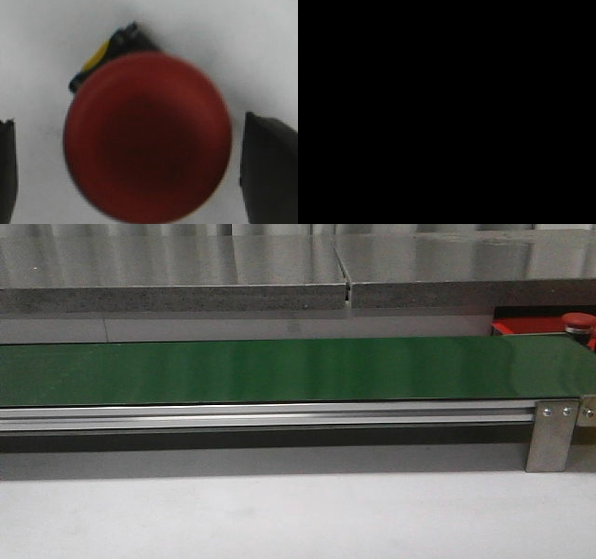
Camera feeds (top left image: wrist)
Prompt: Quick one: depth of the round red mushroom-head button at (147, 136)?
Response: Approximately 4.1 inches.

Prompt: With the gripper opened to 4 inches, will the round red mushroom-head button at (147, 136) fit between the fingers? Reply YES or NO.
Response: YES.

